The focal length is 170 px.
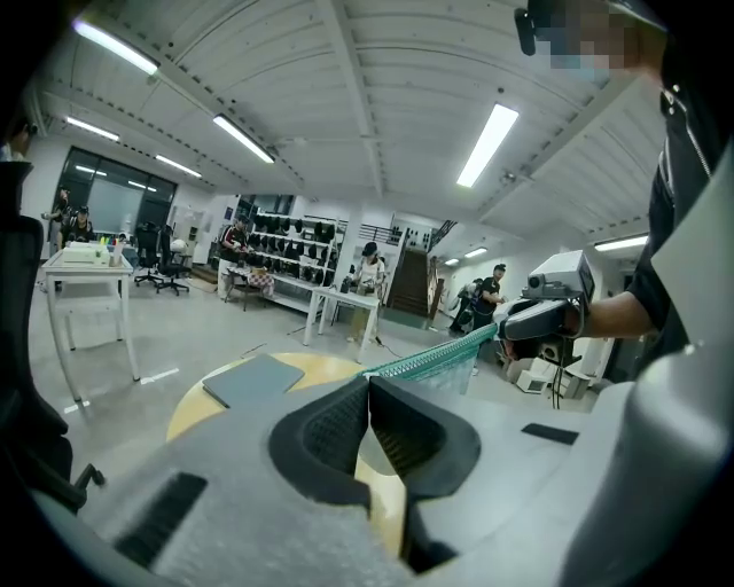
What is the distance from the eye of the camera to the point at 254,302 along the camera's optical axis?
3222 millimetres

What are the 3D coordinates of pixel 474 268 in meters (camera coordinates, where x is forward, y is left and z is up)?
(5.090, -3.479, 0.741)

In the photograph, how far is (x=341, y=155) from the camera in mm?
2470

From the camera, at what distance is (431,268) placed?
4.916 m

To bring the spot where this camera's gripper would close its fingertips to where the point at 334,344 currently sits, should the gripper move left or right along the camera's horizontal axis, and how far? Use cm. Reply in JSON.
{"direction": "left", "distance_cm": 49.3}

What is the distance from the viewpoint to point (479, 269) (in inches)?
190.46

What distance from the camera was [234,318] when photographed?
2248 mm

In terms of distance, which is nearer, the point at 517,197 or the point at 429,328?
the point at 517,197

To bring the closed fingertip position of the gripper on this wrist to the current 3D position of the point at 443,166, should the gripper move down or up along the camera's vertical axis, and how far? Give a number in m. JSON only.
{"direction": "up", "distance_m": 1.935}

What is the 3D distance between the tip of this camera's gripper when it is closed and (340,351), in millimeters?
2356

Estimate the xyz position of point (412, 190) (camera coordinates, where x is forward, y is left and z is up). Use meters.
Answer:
(3.133, -0.904, 2.025)

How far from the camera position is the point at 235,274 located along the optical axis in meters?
2.738

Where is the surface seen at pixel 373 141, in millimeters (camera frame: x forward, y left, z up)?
(1868, -81, 1990)

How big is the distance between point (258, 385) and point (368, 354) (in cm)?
221.5

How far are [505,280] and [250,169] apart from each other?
6723 millimetres

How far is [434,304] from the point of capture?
4733 millimetres

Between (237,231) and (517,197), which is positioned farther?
(237,231)

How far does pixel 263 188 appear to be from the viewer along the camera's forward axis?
3.914 meters

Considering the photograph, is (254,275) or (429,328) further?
(429,328)

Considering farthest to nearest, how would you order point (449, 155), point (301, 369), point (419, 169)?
point (419, 169) > point (449, 155) > point (301, 369)

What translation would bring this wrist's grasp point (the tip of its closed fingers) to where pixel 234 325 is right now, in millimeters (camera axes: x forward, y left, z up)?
(1949, 1864, -417)

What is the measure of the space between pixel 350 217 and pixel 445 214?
2019mm

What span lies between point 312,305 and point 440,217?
3.017 m

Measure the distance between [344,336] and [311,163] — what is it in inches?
131.30

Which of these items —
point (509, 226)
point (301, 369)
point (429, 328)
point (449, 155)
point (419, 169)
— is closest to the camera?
point (301, 369)

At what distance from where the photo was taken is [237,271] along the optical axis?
8.742 feet

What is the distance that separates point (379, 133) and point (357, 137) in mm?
324
